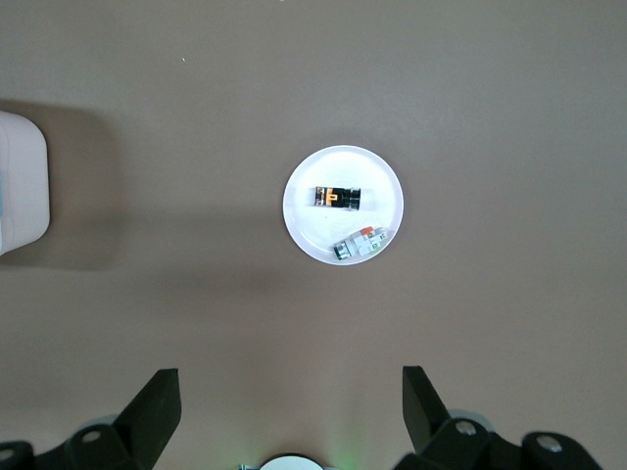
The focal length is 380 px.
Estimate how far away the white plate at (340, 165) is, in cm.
58.6
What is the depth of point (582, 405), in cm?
66.5
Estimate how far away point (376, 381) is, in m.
0.658
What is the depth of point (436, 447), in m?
0.097
